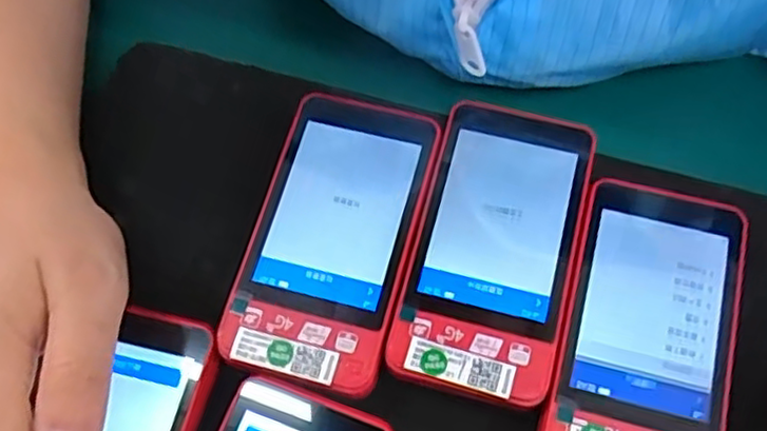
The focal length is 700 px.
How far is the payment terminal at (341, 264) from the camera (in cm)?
27.6
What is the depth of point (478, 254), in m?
0.267
